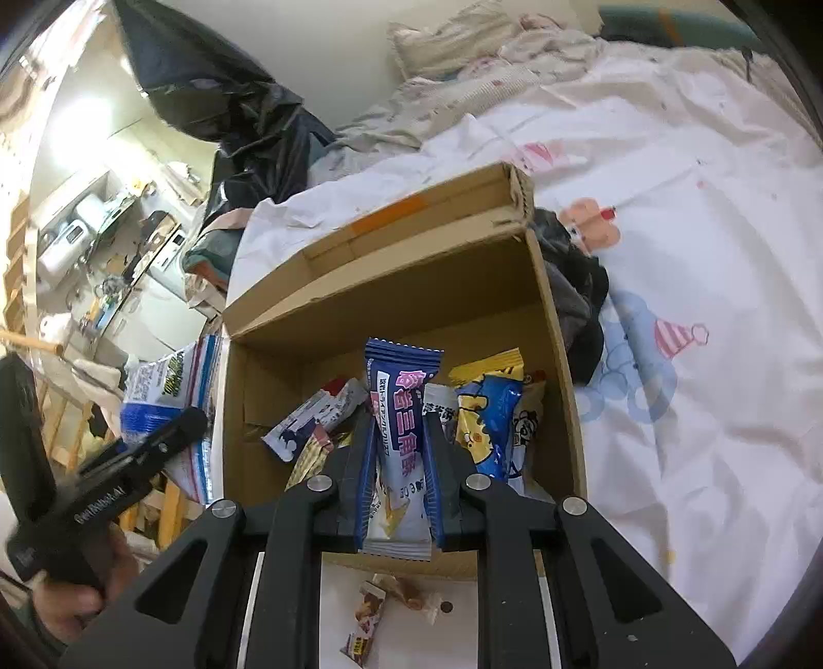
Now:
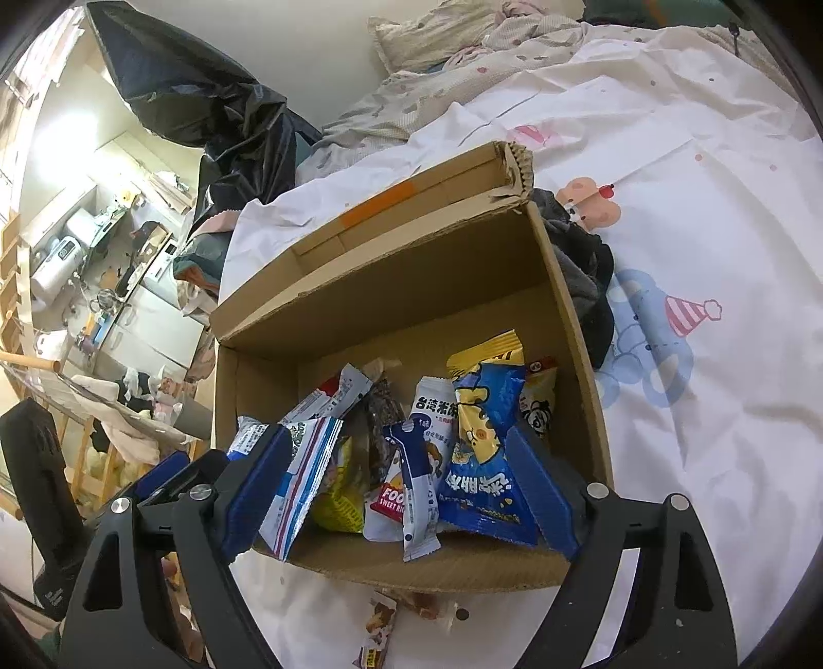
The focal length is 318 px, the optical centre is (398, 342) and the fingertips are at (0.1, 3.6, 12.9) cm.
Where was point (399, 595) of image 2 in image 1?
[389, 586]
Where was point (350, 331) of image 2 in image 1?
[356, 336]
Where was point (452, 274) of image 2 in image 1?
[454, 290]
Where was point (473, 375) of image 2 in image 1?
[476, 384]
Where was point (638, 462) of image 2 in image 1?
[617, 474]
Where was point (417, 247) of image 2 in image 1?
[423, 265]
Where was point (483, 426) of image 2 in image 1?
[480, 431]
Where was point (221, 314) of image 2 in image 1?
[233, 312]
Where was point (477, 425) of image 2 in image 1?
[474, 429]
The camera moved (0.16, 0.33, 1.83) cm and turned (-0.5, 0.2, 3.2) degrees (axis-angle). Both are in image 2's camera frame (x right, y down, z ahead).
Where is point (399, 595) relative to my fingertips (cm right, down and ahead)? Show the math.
Same point in image 1: (389, 586)
Lens distortion: too large to triangulate
Depth by eye ≈ 18.6 cm
Right of the camera ≈ 0.1 cm
Down from the camera ≈ 19.4 cm
Offset = (right, down, depth) - fingertips = (0.1, 19.4, 18.6) - (0.1, 3.6, 12.9) = (0.0, 15.8, 5.7) cm
Between the fingers? no
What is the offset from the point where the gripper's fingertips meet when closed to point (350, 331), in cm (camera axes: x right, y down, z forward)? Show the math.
Same point in image 1: (356, 336)
Lens distortion: small
Corrected for the turn = (356, 336) rotated by (0.5, -0.2, -3.2) degrees = (355, 336)
Shift in x = 355 - 350 = 5 px, too small to triangulate
Depth by eye ≈ 26.9 cm
Right of the camera = (x - centre x) × depth / focal length = (350 - 398) × 26.9 / 318 = -4.1 cm
Down from the camera = (y - centre y) × depth / focal length = (331 - 342) × 26.9 / 318 = -0.9 cm
Offset = (right, down, depth) - fingertips = (-4.1, -0.9, 26.9) - (0.1, 3.6, 12.9) = (-4.2, -4.5, 14.0) cm
Between the fingers? no
